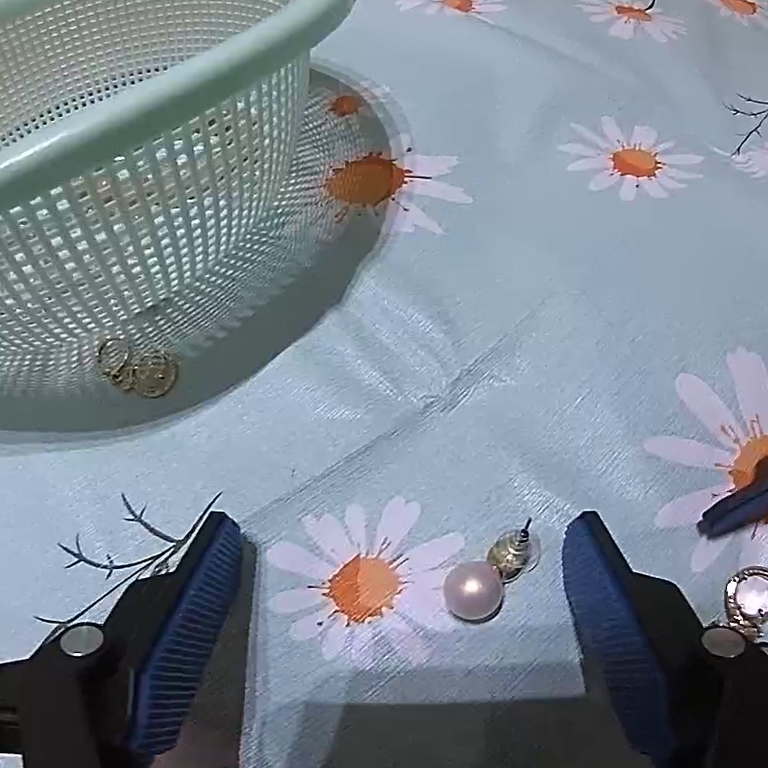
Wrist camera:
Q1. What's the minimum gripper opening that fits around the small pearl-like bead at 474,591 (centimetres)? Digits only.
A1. 1.2

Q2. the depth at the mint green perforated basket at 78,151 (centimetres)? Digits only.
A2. 9.0

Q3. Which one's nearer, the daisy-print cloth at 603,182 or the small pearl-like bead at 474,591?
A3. small pearl-like bead

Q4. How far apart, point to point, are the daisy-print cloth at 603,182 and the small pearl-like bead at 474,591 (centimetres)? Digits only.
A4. 14.7

